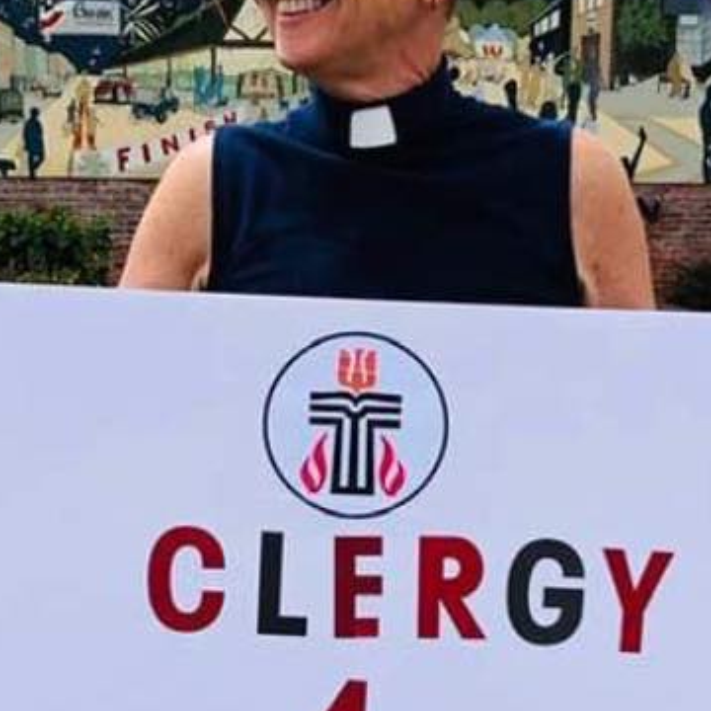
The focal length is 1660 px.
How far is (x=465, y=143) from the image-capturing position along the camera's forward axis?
1.65 m

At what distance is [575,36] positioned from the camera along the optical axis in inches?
555

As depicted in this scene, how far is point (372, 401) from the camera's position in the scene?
1533 millimetres

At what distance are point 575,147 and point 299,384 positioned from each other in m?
0.38

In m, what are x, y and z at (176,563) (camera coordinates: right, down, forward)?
(-0.17, 0.20, 1.56)

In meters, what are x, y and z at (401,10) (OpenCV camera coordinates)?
(0.05, -0.34, 1.63)

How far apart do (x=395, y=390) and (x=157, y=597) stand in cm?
30

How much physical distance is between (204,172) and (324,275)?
170 millimetres

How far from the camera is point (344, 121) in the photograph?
5.39ft

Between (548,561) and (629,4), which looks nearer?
(548,561)

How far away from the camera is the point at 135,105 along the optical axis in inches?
462

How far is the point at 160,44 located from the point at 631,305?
1033 centimetres

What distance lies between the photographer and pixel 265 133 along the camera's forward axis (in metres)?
1.68

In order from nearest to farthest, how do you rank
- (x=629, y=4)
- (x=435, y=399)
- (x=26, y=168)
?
(x=435, y=399) → (x=26, y=168) → (x=629, y=4)

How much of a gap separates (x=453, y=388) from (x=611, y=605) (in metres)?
0.25

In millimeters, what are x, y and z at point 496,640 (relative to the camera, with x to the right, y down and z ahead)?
(132, 268, 1541)

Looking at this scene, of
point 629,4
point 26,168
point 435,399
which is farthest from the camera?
point 629,4

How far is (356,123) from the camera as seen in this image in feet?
5.36

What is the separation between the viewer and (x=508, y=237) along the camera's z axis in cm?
163

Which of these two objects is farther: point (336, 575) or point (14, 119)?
point (14, 119)

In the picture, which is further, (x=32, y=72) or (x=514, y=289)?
(x=32, y=72)

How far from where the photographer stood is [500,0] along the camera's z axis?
452 inches

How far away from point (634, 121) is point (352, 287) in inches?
538
